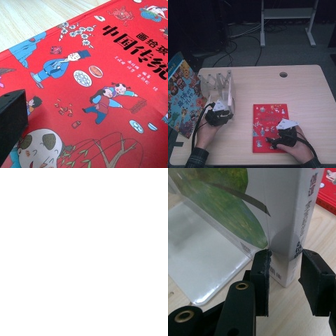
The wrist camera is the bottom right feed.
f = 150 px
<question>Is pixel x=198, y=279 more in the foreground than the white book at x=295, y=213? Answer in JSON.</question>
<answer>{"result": false}</answer>
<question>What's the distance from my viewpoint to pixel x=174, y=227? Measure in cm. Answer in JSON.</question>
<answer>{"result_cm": 20.3}</answer>
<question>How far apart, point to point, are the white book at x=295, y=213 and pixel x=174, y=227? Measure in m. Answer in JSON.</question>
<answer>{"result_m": 0.182}</answer>
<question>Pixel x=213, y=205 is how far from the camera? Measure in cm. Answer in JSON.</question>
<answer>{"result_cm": 14.5}</answer>
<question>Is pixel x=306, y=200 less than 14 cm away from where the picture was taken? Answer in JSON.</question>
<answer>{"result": true}</answer>
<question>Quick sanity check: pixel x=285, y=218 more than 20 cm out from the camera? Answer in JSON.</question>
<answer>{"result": false}</answer>
